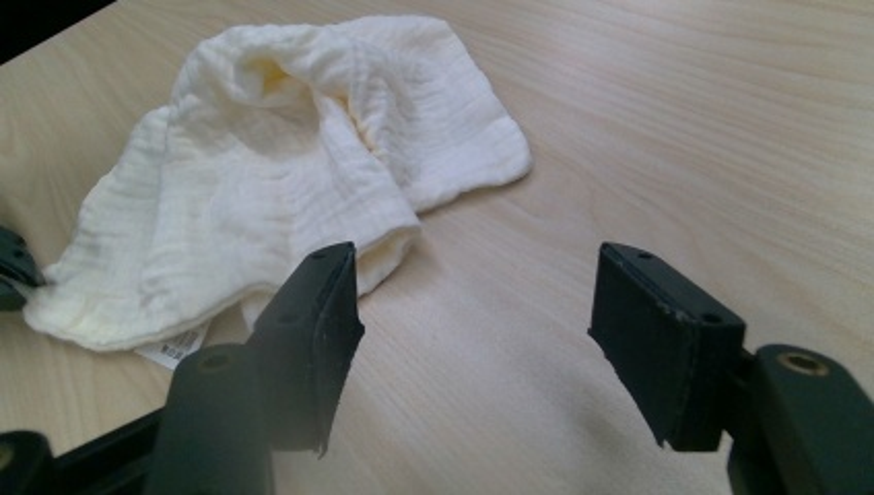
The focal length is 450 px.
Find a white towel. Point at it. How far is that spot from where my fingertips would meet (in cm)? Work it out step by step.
Where the fingertips would meet: at (471, 281), depth ~ 11.2 cm
White towel: at (332, 126), depth ~ 19.2 cm
Forward = object depth - fingertip depth = 19.2 - 11.2 = 8.0 cm
Right of the fingertips ~ -5.3 cm
Down from the fingertips ~ -6.1 cm
Distance = sqrt(forward**2 + right**2 + down**2) = sqrt(8.0**2 + (-5.3)**2 + (-6.1)**2) = 11.4 cm
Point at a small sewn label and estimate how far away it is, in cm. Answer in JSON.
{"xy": [167, 351], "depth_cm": 17.6}
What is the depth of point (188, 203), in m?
0.198
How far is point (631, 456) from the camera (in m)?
0.121
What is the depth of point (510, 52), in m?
0.237
